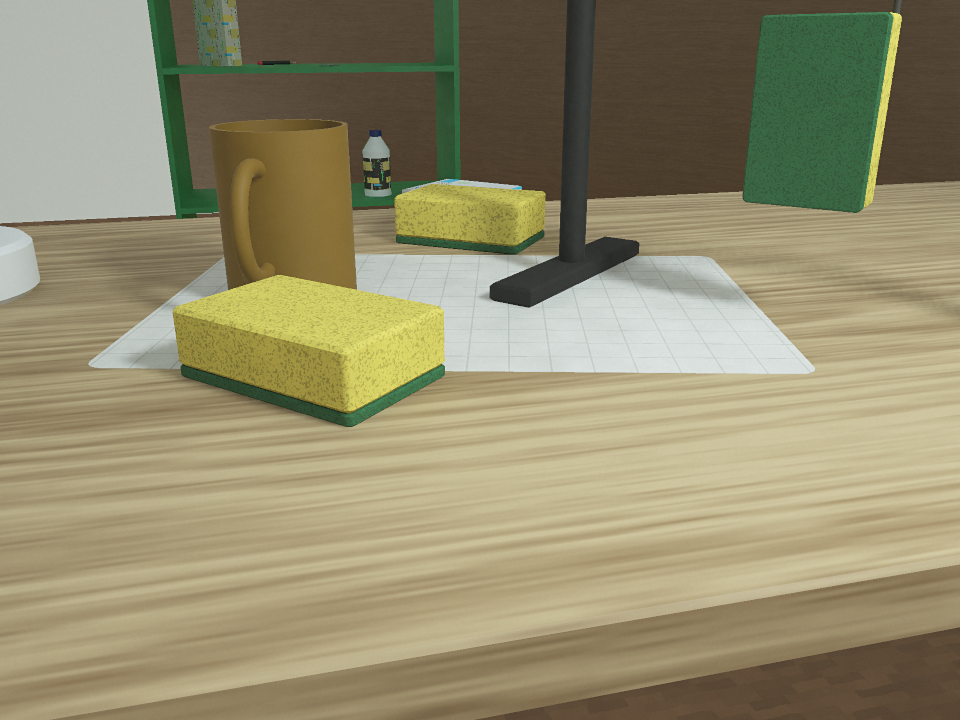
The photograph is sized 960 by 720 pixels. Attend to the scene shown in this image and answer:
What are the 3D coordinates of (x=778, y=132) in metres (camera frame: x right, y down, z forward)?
(0.161, -0.123, 0.448)

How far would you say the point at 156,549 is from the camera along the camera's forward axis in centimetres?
27.0

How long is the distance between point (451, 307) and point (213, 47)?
5.154 feet

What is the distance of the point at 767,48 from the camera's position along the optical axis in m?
0.438

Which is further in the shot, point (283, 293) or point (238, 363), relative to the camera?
point (283, 293)

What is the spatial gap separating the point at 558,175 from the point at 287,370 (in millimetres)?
3827

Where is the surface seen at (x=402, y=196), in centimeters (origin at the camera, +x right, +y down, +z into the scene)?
(-6.1, -13.0, 65.8)

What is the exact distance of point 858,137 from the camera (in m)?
0.426

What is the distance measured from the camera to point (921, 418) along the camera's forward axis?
1.185 feet

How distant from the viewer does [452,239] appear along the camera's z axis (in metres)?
0.652

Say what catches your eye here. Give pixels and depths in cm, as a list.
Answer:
- sponge [470,218]: 63.9 cm

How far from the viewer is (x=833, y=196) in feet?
1.448

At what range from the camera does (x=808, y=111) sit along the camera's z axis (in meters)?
0.436

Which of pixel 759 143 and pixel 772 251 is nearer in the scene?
pixel 759 143

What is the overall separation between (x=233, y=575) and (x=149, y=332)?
25.3cm

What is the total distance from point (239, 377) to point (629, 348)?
0.201 metres

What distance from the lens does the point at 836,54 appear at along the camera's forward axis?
42.0 centimetres

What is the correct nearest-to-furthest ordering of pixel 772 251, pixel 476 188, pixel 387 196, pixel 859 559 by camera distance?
pixel 859 559 < pixel 772 251 < pixel 476 188 < pixel 387 196
